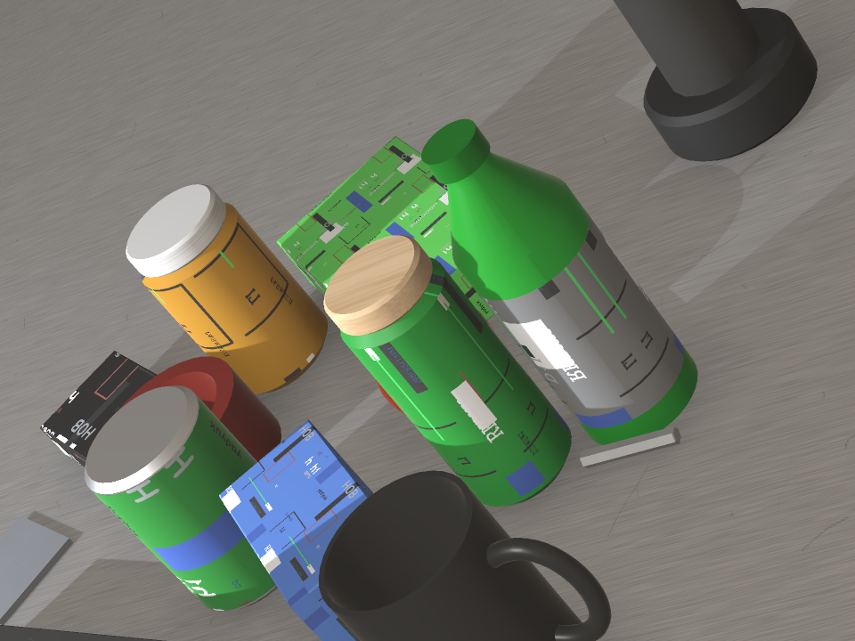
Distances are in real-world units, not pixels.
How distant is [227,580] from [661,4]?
38.6cm

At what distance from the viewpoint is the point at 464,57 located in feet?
4.882

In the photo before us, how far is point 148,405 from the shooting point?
1170 mm

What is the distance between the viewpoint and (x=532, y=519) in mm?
1104

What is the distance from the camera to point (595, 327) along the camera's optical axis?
105.7cm

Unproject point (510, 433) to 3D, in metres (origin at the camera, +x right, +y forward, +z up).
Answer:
(0.041, 1.088, -0.056)

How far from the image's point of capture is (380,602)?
1018mm

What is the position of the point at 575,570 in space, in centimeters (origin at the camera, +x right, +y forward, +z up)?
(6.4, 94.9, -10.8)

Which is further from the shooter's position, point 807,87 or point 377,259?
point 807,87

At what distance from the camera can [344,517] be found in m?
1.065

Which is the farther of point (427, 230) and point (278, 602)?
point (427, 230)

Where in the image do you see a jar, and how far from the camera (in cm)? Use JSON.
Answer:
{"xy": [227, 288], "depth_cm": 127.5}

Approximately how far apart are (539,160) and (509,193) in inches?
12.42

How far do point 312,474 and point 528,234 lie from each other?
176mm

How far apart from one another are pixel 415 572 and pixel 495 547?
86mm

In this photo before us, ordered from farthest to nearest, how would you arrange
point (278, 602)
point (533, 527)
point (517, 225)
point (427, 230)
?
1. point (427, 230)
2. point (278, 602)
3. point (533, 527)
4. point (517, 225)

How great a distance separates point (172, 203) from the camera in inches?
51.09

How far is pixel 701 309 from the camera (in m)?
1.146
